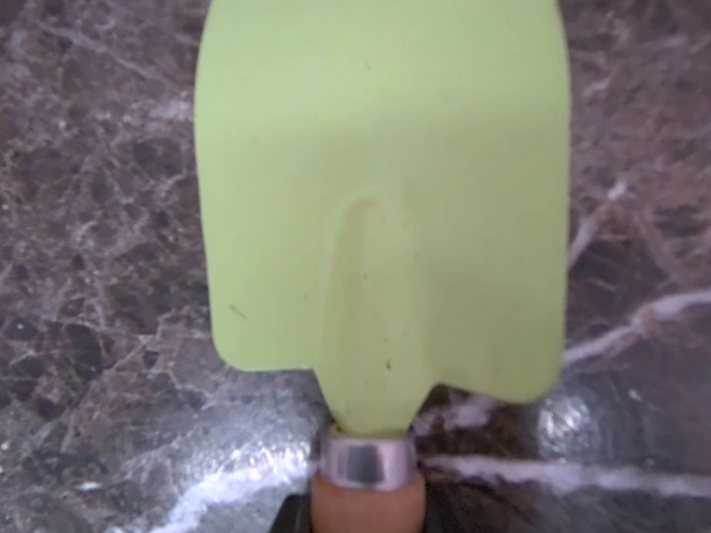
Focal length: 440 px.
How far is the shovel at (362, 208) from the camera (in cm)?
8.7
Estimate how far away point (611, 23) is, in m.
0.079
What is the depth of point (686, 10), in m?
0.077
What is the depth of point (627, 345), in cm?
8.7
